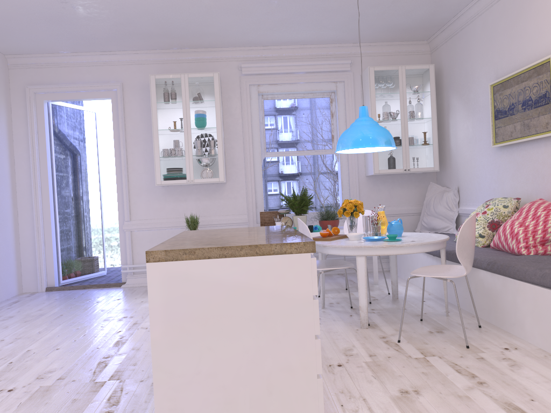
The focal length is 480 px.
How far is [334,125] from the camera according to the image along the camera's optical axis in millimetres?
6288

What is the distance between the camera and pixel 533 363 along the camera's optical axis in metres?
2.72

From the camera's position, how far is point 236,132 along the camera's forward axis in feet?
19.9

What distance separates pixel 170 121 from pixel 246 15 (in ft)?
4.98

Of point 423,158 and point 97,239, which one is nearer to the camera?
point 423,158

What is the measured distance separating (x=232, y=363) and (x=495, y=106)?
3.90 meters

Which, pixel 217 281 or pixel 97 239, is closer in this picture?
pixel 217 281

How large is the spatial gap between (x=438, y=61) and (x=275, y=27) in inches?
84.9

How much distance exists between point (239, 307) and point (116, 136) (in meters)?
4.76

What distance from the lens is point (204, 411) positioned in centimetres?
184

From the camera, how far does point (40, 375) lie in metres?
2.94

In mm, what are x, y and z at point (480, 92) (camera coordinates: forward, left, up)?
(4991, -2147, 1190)

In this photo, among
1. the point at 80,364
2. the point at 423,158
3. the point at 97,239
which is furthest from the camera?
the point at 97,239

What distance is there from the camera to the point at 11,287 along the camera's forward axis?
5674 mm

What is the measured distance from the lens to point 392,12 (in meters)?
5.09

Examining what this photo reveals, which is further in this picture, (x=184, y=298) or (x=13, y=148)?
(x=13, y=148)

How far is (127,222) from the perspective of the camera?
6.00 metres

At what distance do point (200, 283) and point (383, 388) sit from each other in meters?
1.25

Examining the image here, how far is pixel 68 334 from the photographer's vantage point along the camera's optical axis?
152 inches

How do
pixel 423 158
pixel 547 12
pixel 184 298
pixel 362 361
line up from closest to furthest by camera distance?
pixel 184 298, pixel 362 361, pixel 547 12, pixel 423 158

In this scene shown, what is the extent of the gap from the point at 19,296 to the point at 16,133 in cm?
200

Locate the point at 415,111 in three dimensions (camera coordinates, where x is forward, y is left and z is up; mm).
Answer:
(5817, -1702, 1164)

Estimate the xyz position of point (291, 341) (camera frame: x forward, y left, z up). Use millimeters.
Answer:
(1859, -64, -525)
